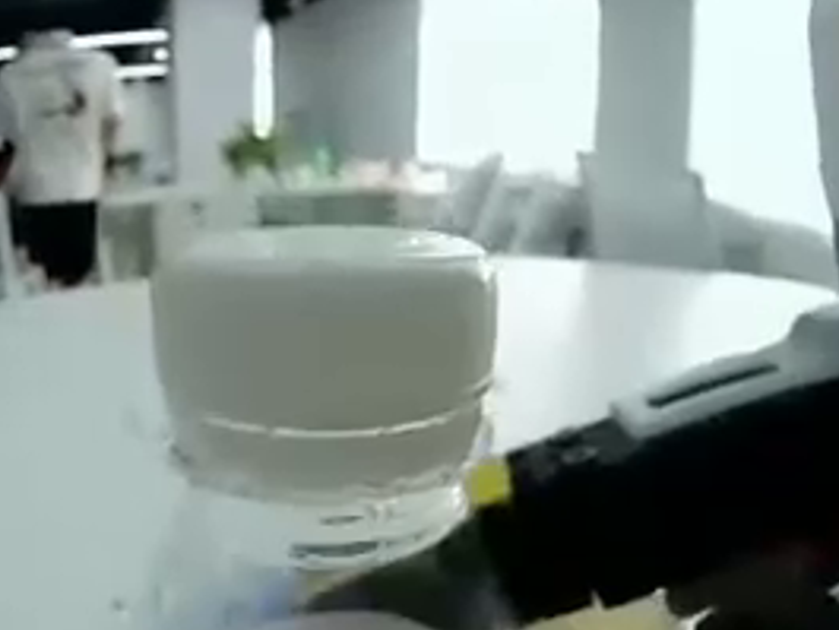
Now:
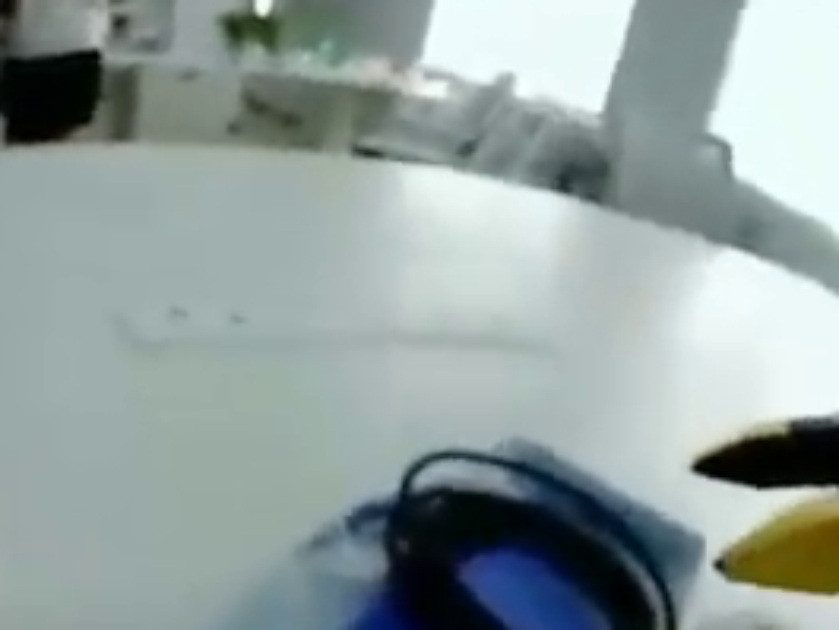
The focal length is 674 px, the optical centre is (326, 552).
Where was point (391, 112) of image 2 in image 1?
[395, 212]
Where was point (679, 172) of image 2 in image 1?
[656, 213]
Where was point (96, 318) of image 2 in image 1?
[113, 422]
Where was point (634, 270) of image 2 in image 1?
[600, 313]
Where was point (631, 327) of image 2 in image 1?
[583, 361]
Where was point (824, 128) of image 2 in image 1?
[793, 133]
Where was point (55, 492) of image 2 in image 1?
[81, 536]
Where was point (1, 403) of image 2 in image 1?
[43, 486]
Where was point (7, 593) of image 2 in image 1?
[47, 597]
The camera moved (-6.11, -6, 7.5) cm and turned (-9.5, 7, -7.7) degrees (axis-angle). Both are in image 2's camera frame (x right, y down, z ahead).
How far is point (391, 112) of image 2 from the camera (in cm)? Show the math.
Same point in image 1: (395, 212)
Lens distortion: too large to triangulate
Depth ≈ 262.2 cm
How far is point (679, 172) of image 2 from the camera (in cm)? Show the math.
Same point in image 1: (656, 213)
Lens distortion: too large to triangulate
Depth ≈ 119.2 cm
